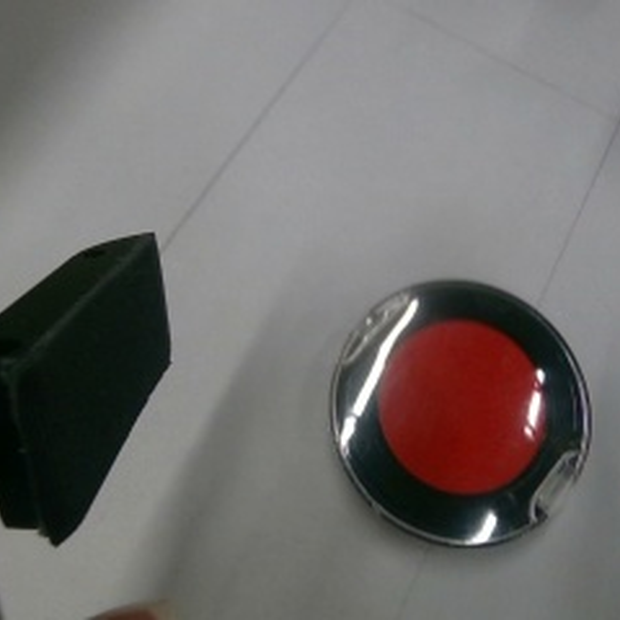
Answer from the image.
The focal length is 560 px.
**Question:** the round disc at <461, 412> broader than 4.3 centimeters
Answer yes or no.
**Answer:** yes

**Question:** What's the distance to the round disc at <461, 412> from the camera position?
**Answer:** ~0.132 meters

